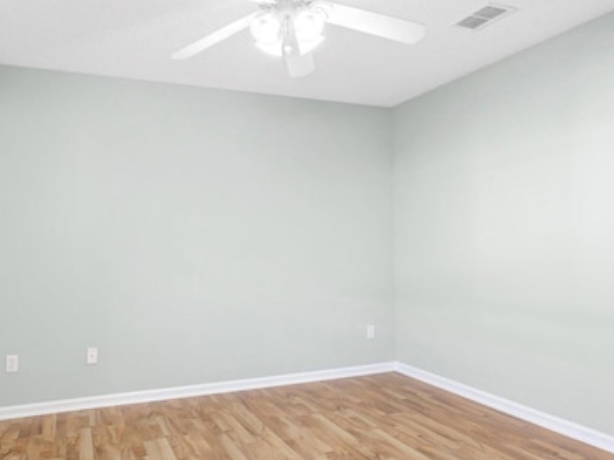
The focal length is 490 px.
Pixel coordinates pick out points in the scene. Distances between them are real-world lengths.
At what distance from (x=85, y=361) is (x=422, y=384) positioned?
270 cm

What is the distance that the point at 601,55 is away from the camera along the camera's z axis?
9.57ft

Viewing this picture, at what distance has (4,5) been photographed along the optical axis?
2.53m

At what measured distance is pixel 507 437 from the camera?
2.94 m

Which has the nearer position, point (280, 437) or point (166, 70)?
point (280, 437)

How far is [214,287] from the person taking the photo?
387 cm

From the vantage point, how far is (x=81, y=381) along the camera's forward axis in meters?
3.39

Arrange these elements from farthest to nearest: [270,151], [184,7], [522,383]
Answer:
[270,151]
[522,383]
[184,7]

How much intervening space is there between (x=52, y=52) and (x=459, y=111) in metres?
2.96

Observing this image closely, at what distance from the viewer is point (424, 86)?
4.13 metres

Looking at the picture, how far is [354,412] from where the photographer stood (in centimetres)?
337

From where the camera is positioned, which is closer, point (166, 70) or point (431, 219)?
point (166, 70)

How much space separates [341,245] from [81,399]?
8.05 ft

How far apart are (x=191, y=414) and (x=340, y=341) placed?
1.55 metres

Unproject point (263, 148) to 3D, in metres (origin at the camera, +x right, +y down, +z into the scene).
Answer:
(-0.37, -0.68, 4.13)

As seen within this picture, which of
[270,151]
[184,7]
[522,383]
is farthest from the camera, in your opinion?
[270,151]

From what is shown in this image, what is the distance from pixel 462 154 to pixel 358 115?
1.10 meters

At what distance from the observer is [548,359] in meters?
3.15

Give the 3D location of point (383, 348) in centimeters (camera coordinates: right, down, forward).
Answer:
(70, 111, 451)

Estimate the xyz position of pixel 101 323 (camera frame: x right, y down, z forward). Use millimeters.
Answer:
(-1521, 694, 3481)

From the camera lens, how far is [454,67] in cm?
368

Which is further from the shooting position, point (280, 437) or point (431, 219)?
point (431, 219)

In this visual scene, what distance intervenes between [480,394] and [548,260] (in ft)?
3.77
